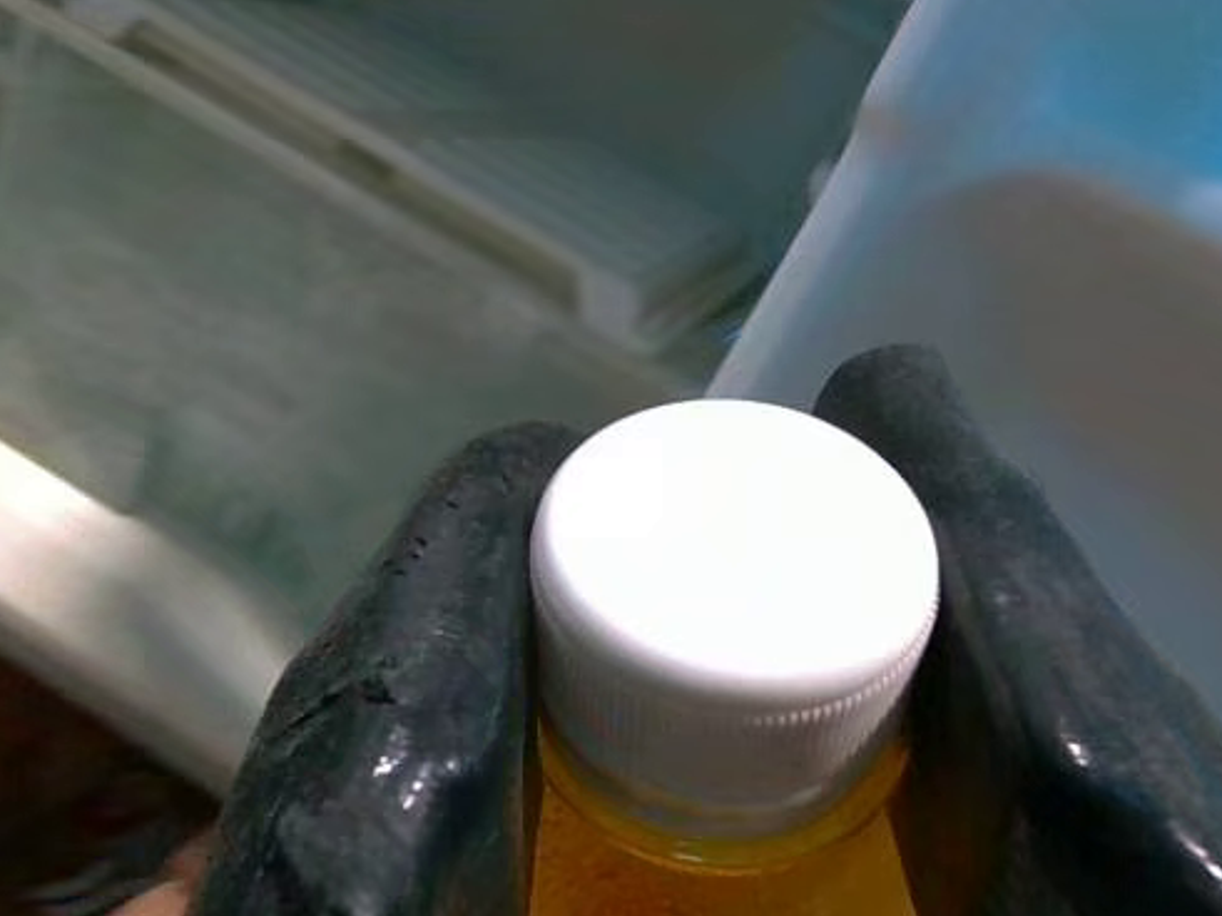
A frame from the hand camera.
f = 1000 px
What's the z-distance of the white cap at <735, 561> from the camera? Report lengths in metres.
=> 0.07 m
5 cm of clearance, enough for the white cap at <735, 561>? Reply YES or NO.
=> YES
